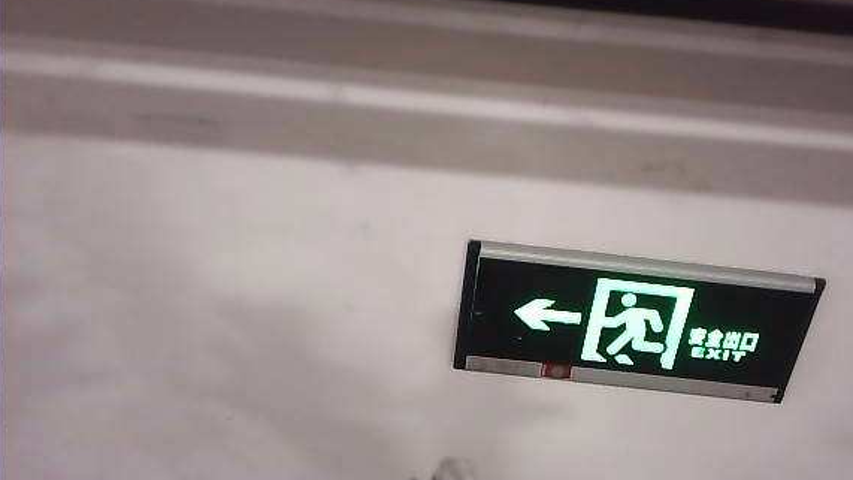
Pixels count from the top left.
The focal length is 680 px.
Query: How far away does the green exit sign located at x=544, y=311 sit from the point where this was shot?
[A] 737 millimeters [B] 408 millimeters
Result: [A]
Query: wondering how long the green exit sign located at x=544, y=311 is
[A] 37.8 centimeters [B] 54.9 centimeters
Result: [A]
